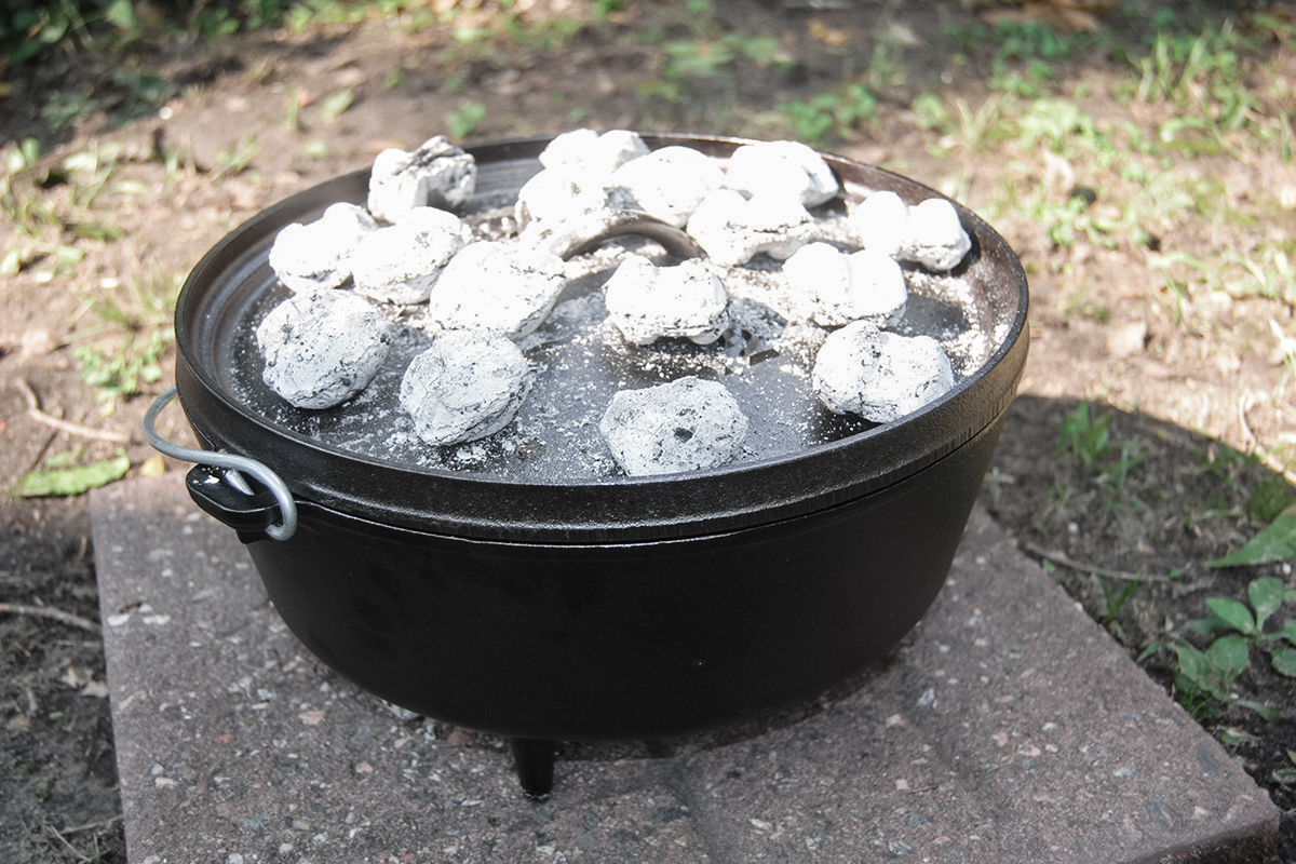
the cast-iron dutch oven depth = 52 cm
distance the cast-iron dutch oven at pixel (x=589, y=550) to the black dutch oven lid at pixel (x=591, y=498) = 2 cm
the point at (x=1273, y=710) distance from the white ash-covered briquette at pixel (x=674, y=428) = 39 cm
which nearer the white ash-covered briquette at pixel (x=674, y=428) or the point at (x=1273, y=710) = The white ash-covered briquette at pixel (x=674, y=428)
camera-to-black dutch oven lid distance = 51 cm
